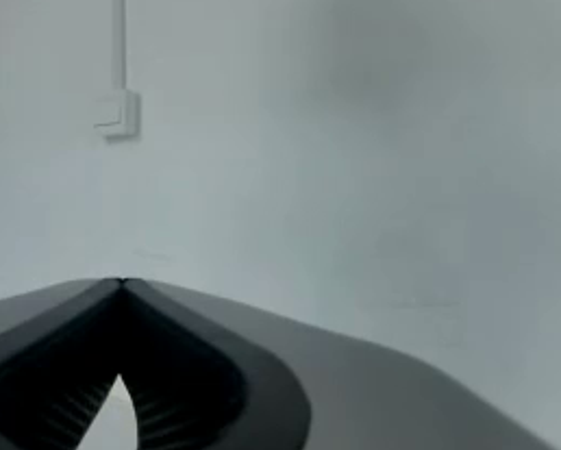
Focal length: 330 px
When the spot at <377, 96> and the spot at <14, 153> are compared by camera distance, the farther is the spot at <14, 153>.
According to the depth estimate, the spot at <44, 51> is 56.8 cm from the camera.
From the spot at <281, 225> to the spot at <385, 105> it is 21.9 cm.
